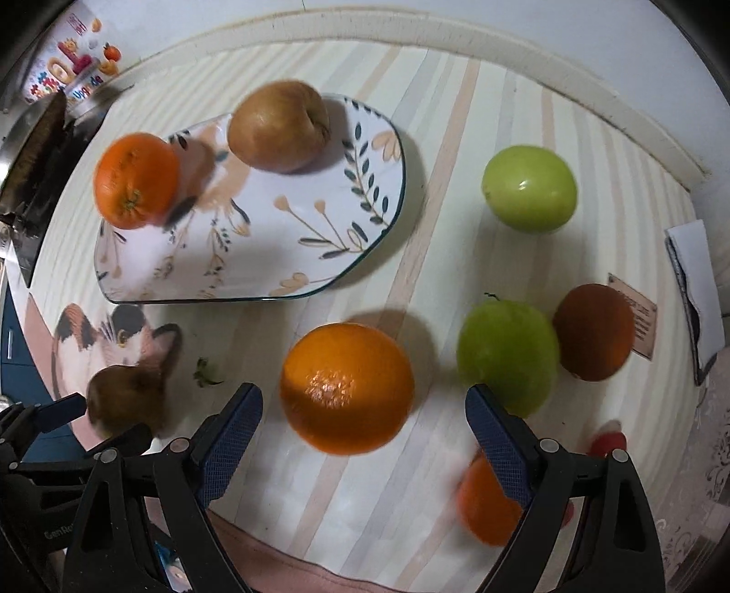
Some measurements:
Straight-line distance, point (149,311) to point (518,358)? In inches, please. around 9.9 in
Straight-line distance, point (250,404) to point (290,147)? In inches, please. around 5.2 in
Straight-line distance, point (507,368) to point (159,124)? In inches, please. around 16.8 in
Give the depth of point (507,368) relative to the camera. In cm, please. around 10.8 cm
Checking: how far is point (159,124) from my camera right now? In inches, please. around 8.9 in
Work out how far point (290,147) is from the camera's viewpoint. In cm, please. around 13.6 cm
